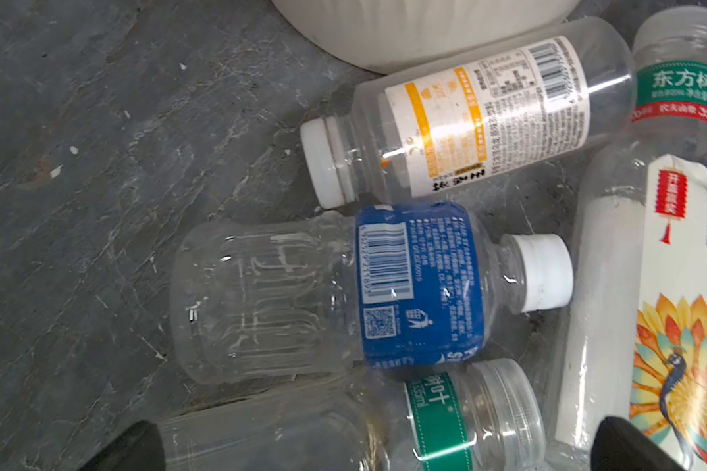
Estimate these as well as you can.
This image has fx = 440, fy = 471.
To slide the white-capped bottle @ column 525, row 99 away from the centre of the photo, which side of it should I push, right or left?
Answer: left
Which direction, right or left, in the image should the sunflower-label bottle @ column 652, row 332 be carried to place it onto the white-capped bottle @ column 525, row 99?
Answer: left
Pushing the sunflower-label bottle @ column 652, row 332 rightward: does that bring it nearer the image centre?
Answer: no
